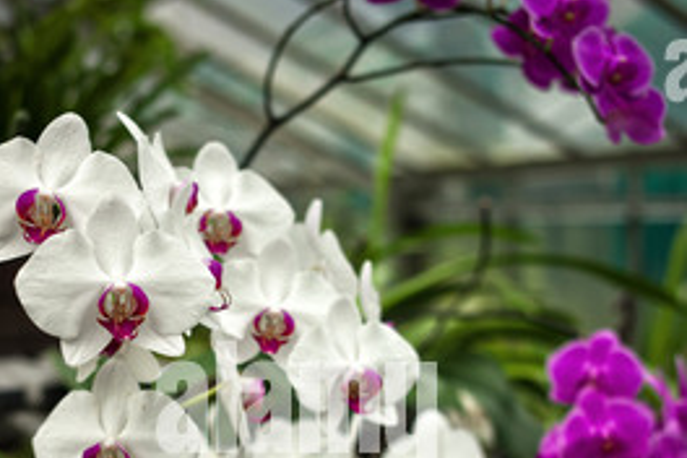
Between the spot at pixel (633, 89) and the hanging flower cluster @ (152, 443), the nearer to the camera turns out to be the hanging flower cluster @ (152, 443).
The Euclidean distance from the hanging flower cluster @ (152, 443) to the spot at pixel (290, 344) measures 0.132m.
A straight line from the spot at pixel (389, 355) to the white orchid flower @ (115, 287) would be 0.170m long.
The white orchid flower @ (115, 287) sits 0.847m from the camera.
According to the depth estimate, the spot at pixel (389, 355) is 0.936m from the camera.
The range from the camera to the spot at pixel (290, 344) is 0.954m.
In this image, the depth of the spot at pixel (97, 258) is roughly 0.854m.
